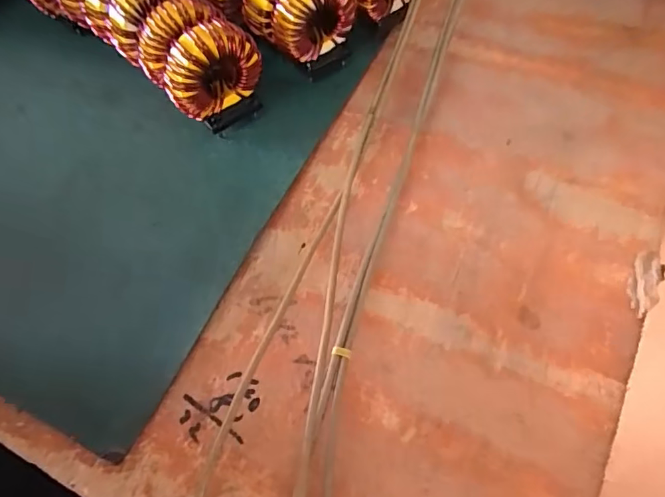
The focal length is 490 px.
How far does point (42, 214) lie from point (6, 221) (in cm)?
1.7

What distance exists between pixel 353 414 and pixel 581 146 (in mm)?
186

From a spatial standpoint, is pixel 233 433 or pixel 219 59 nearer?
pixel 233 433

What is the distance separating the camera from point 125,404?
0.652 ft

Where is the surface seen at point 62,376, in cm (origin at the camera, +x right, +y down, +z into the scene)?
(-11.2, 5.3, 20.8)

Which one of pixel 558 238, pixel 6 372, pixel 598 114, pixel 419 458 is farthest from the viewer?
pixel 598 114

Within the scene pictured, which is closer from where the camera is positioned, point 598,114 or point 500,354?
point 500,354

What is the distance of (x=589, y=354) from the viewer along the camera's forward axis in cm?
20.7

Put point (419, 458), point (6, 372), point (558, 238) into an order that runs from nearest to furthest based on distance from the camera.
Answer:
point (419, 458)
point (6, 372)
point (558, 238)

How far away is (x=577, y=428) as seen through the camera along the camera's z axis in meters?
0.19

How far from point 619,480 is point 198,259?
19.0 cm

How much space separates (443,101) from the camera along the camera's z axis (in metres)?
0.28

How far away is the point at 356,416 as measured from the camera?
199 mm

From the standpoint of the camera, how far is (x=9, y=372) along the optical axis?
212 mm

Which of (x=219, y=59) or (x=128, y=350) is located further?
(x=219, y=59)

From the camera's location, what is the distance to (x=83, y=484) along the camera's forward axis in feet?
0.63

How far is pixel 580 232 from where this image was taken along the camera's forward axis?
0.778 feet

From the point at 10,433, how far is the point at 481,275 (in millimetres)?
210

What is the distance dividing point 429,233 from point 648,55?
18.8 cm

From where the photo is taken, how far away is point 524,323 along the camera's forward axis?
216 millimetres

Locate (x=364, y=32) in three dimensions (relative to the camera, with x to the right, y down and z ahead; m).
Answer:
(0.020, -0.134, 0.302)

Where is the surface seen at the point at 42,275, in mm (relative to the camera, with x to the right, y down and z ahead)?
(-135, 12, 232)

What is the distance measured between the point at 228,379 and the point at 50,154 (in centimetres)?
16.9
